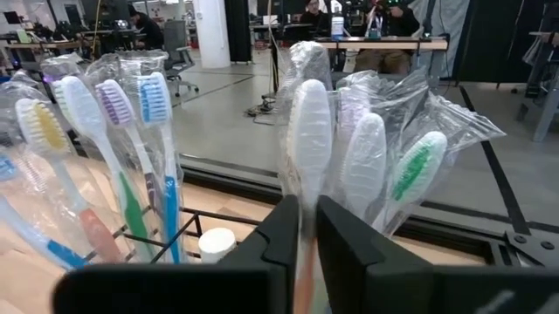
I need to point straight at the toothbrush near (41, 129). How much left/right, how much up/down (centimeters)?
left 12.8 cm and up 2.0 cm
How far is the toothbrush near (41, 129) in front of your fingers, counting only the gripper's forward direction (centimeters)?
3.9 cm
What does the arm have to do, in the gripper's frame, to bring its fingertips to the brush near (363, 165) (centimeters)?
right 1.8 cm, up 1.9 cm and back 0.6 cm
